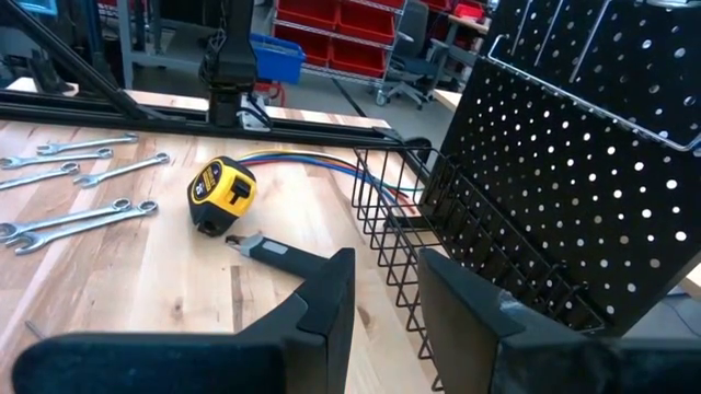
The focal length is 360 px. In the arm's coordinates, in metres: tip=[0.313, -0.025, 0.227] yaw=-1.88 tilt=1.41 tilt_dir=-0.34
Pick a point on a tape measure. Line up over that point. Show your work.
Tape measure: at (222, 187)
Going straight down, the gripper lands: below the image
Gap right in the image: about -0.134 m
Gap up in the image: about 0.275 m
Image right, in the arm's axes = (cos(yaw), sin(yaw)) = (cos(-1.88), sin(-1.88)) = (-0.304, -0.953)
Image up, in the arm's axes = (-sin(yaw), cos(yaw)) = (0.953, -0.304)
Move = gap right * image right + gap up * image up = -0.134 * (-0.304, -0.953) + 0.275 * (0.953, -0.304) = (0.303, 0.044) m
Goal = tip + move = (0.313, -0.025) + (0.303, 0.044) = (0.616, 0.019) m
Distance to move = sqrt(0.303^2 + 0.044^2) = 0.306 m
Lined up already (within 0.02 m)? 0.306 >= 0.02, so no
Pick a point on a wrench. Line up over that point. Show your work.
Wrench: at (33, 240)
Going straight down, the gripper lands: below the image
Gap right in the image: about -0.308 m
Gap up in the image: about 0.209 m
Image right, in the arm's axes = (cos(yaw), sin(yaw)) = (cos(-1.88), sin(-1.88)) = (-0.304, -0.953)
Image up, in the arm's axes = (-sin(yaw), cos(yaw)) = (0.953, -0.304)
Move = gap right * image right + gap up * image up = -0.308 * (-0.304, -0.953) + 0.209 * (0.953, -0.304) = (0.293, 0.230) m
Goal = tip + move = (0.313, -0.025) + (0.293, 0.230) = (0.606, 0.205) m
Distance to move = sqrt(0.293^2 + 0.230^2) = 0.372 m
Lined up already (within 0.02 m)? 0.372 >= 0.02, so no
